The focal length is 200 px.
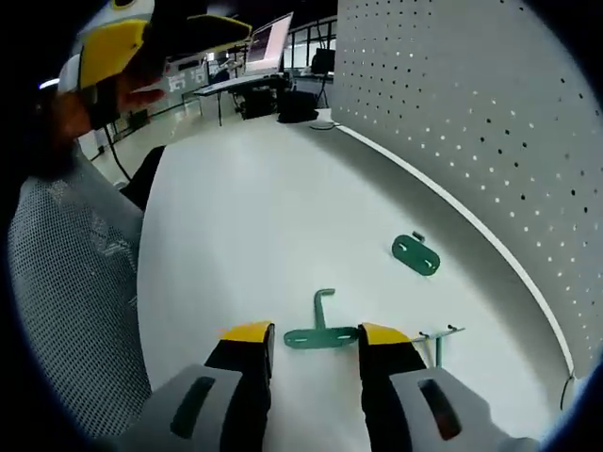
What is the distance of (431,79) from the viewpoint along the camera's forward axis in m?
0.163

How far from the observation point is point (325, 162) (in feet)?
0.898

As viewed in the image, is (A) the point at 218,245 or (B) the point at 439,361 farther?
(A) the point at 218,245

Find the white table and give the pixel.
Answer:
(245,198)

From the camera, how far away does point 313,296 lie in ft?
0.452

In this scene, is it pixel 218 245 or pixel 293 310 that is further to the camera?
pixel 218 245

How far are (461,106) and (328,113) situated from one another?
40.0cm

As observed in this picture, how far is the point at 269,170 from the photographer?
0.835 ft

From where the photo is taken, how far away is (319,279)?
0.147 m

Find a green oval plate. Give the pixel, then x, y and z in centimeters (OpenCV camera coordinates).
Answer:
(415,254), at (8.5, 2.0, 14.8)

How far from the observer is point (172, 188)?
23.1 cm

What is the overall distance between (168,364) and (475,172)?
350mm

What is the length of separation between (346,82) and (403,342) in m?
0.410

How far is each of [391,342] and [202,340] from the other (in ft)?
0.394

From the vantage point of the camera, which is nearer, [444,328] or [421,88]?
[444,328]

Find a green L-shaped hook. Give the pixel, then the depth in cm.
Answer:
(320, 331), 10.6 cm

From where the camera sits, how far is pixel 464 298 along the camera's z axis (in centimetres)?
13.0

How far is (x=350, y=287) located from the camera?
0.143 m

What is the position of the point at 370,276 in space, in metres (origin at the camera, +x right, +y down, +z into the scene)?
(0.046, 0.036, 0.149)

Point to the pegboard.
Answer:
[490,122]

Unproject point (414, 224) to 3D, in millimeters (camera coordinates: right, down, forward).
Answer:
(107, -7, 191)
